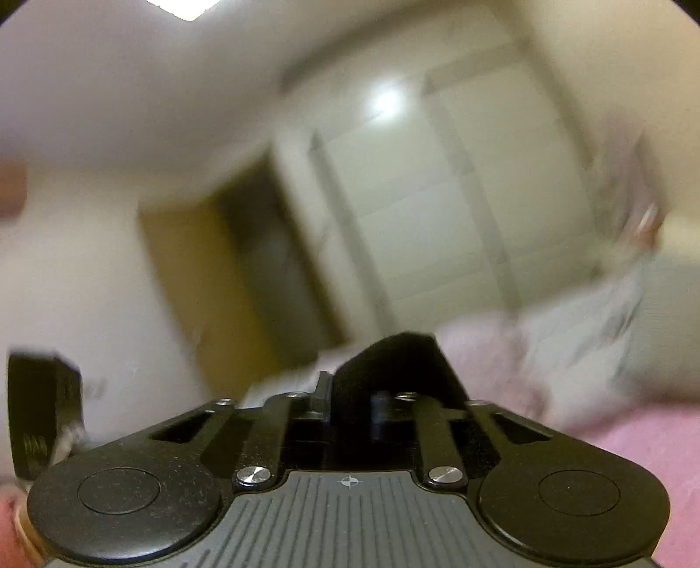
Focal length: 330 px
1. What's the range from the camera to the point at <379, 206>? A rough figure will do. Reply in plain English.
The camera is 2.2 meters from the point at <379, 206>.
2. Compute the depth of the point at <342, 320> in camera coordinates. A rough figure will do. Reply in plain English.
Around 2.5 meters.
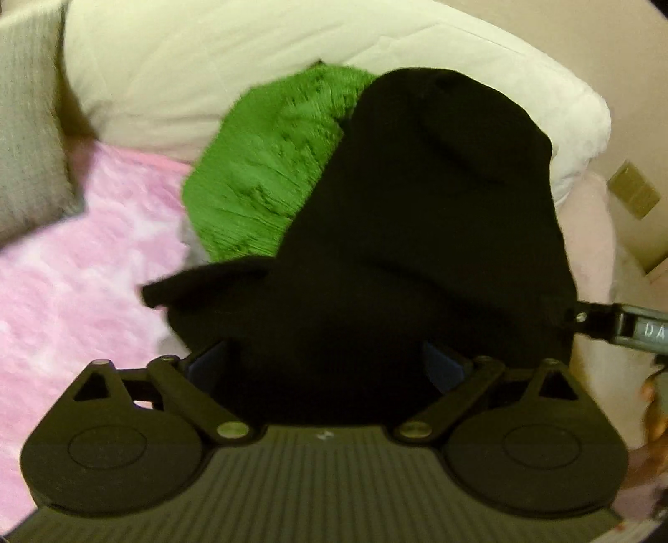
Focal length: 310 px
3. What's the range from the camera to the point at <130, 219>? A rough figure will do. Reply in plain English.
The camera is 0.3 meters from the point at <130, 219>.
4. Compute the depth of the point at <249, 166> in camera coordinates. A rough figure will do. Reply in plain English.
Around 0.2 meters.
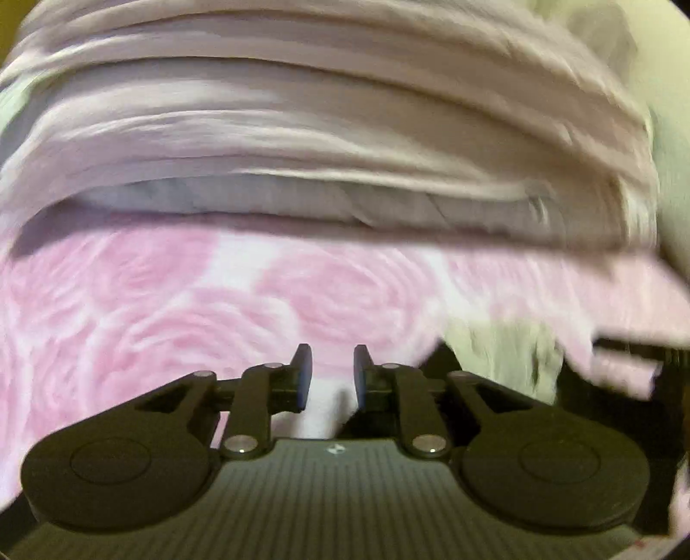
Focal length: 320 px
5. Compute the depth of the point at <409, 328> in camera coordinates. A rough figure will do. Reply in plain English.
Around 0.2 meters.
